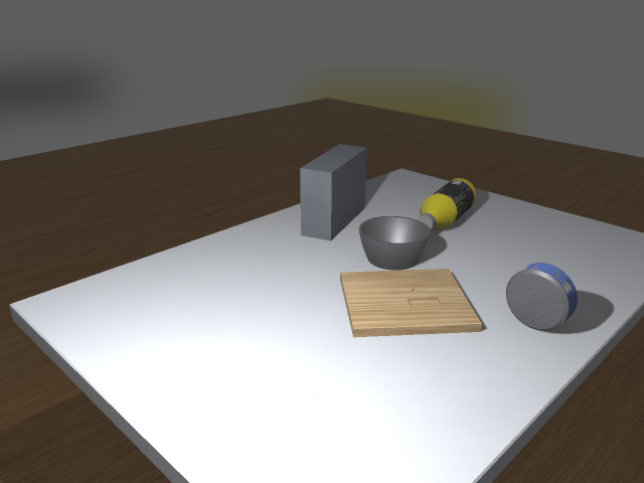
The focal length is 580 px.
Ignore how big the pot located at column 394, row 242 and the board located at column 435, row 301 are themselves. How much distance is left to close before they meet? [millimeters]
18 mm

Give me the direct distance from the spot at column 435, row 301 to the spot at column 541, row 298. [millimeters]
143 mm

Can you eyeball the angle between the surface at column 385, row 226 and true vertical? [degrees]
14 deg

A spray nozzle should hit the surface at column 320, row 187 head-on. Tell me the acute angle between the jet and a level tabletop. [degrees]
0 deg

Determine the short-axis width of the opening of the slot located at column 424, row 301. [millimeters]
22 mm

